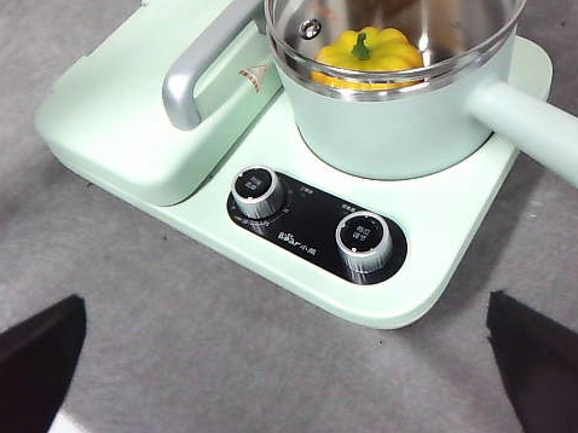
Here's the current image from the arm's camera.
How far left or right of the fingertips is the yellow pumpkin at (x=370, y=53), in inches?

2.3 inches right

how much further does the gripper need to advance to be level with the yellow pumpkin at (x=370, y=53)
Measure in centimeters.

27.6 centimeters

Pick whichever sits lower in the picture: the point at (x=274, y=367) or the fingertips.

the point at (x=274, y=367)

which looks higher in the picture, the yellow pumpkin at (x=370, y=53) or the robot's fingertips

the yellow pumpkin at (x=370, y=53)

